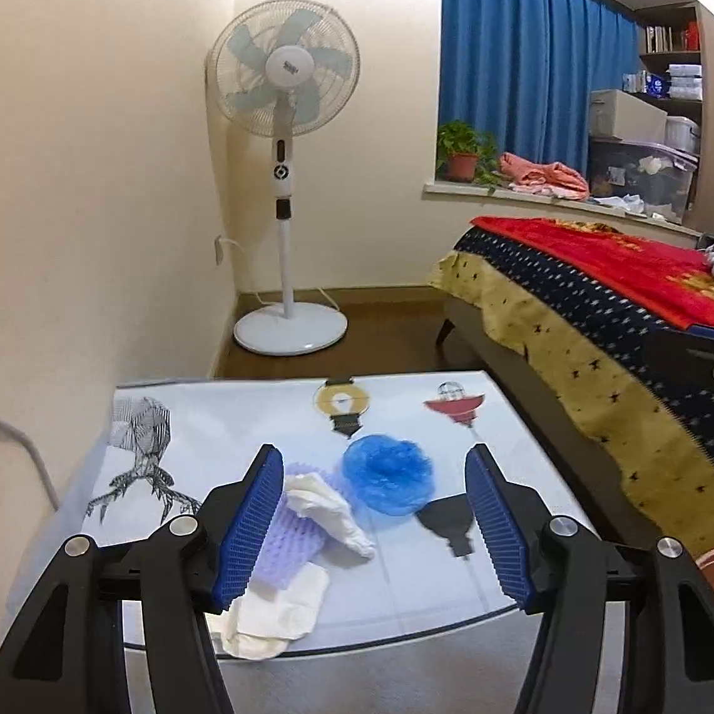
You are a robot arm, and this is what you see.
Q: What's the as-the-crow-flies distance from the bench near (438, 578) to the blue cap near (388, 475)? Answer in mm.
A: Estimated: 109 millimetres.
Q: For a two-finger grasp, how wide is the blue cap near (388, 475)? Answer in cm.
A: That'd be about 9.0 centimetres.
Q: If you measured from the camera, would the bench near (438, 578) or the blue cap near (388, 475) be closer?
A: That would be the bench.
